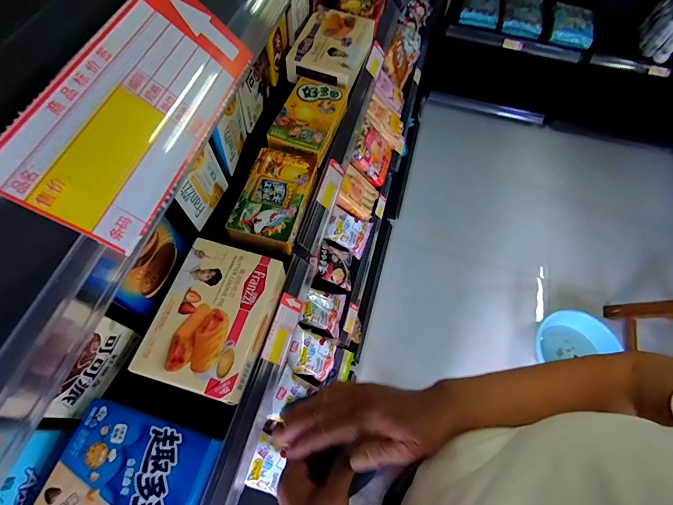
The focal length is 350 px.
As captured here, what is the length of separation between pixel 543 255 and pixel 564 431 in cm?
188.6

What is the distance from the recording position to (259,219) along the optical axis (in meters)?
0.489

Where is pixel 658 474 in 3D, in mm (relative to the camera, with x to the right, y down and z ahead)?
(185, 127, 202)

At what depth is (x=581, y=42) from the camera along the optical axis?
1.740 meters

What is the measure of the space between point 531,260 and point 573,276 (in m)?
0.212

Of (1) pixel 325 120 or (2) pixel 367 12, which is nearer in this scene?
(1) pixel 325 120

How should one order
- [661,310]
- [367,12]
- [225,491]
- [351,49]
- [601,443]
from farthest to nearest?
1. [661,310]
2. [367,12]
3. [351,49]
4. [225,491]
5. [601,443]

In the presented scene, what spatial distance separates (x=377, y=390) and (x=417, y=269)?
1726 millimetres

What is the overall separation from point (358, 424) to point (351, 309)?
76.2 centimetres

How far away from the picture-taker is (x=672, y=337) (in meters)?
1.436

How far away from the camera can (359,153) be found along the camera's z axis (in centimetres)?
118.1

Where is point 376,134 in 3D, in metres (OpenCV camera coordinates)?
(0.143, -0.416, 1.241)

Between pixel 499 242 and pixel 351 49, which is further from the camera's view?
pixel 499 242

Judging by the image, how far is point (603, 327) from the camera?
1399 millimetres

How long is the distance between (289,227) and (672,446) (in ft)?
1.368

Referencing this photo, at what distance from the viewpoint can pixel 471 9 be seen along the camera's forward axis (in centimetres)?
180.7

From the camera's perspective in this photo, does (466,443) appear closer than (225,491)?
Yes

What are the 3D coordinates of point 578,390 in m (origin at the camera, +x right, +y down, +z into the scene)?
(0.245, 0.140, 0.357)

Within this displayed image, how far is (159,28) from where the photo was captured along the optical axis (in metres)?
0.117

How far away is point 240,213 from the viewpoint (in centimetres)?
49.3

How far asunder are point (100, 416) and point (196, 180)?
0.957 feet

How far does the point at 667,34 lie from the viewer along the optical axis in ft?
5.694

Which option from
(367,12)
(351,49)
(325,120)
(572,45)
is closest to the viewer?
(325,120)
